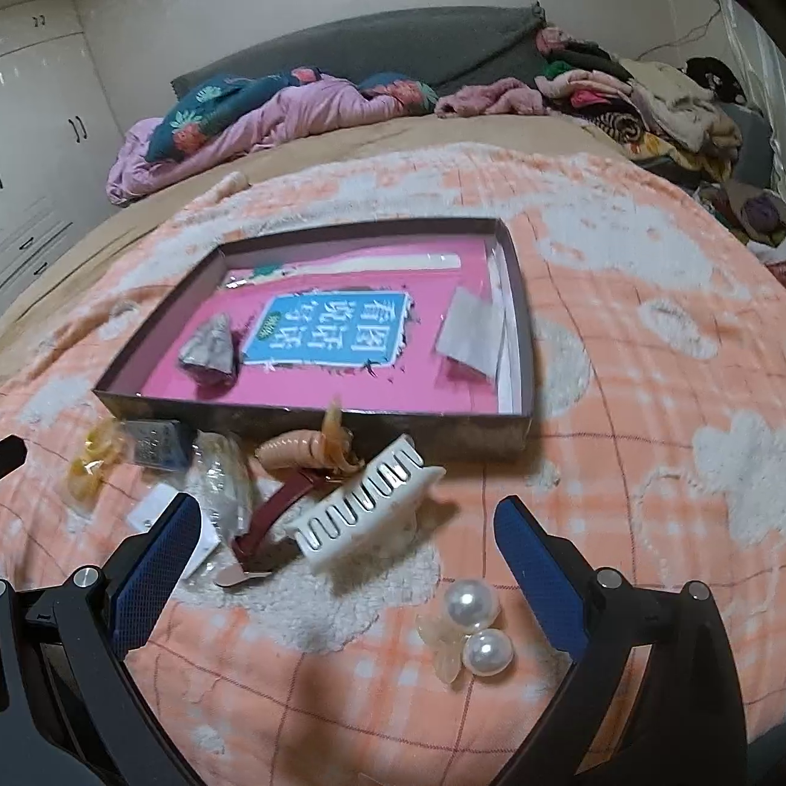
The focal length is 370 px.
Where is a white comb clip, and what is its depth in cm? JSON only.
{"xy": [368, 508], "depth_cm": 15.5}
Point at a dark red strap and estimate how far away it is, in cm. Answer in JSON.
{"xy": [269, 514], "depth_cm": 16.9}
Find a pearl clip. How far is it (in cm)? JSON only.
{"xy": [469, 635], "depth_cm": 11.4}
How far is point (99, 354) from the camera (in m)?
0.37
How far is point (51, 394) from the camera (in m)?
0.34
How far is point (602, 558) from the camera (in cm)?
13.0
